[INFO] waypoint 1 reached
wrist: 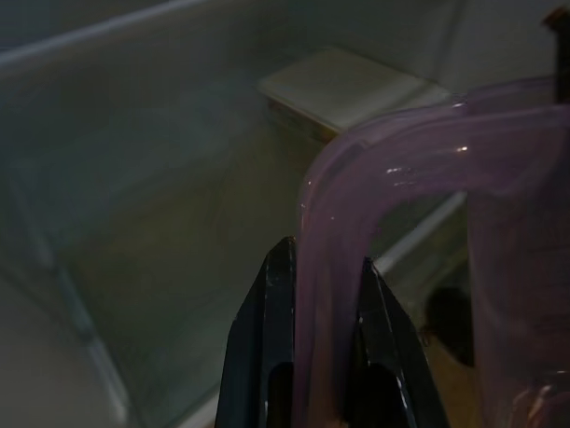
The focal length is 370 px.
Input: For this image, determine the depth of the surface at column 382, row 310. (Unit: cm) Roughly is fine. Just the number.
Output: 7
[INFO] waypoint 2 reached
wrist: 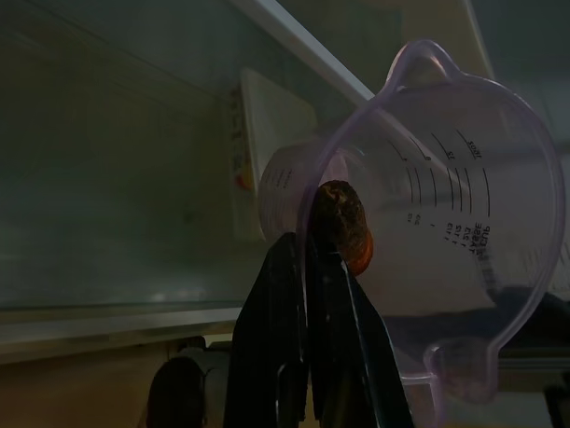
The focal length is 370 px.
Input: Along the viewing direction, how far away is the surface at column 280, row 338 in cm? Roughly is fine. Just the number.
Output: 7
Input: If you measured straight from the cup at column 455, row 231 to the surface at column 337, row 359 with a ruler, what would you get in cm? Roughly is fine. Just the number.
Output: 12
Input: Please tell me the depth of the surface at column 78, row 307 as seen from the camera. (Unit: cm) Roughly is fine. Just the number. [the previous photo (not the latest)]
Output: 34
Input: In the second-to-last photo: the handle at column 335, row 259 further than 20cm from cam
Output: no
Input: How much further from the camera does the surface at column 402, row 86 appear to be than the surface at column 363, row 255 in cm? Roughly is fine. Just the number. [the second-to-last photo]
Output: 38
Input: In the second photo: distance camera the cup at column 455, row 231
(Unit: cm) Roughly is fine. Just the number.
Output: 16
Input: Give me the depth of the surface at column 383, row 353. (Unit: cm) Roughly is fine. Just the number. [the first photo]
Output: 7
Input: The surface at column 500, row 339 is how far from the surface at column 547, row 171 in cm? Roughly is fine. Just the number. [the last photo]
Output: 7
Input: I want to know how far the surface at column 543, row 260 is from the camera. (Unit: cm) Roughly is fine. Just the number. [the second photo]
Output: 15
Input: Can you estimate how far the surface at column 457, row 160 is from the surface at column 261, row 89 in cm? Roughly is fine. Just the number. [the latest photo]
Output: 34
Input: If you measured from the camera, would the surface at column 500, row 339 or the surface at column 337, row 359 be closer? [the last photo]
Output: surface at column 337, row 359
